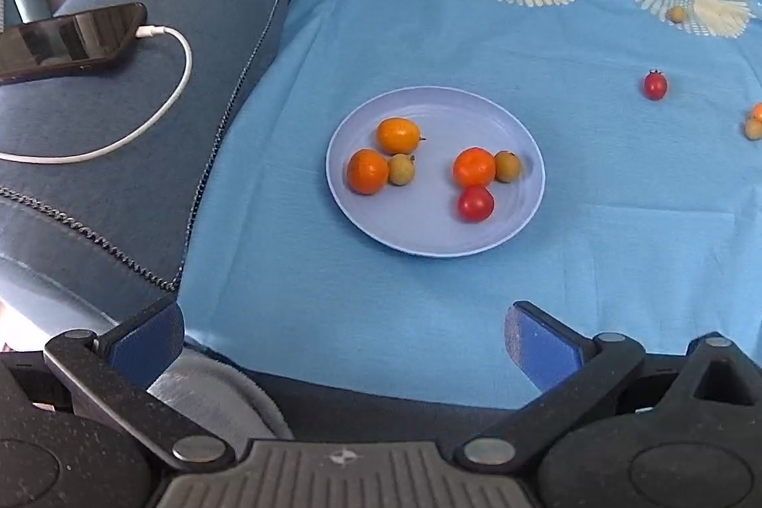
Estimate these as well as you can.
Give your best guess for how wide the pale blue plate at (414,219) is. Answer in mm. 189 mm
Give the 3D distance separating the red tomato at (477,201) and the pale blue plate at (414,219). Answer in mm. 54 mm
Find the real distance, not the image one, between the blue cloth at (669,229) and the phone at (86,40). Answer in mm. 515 mm
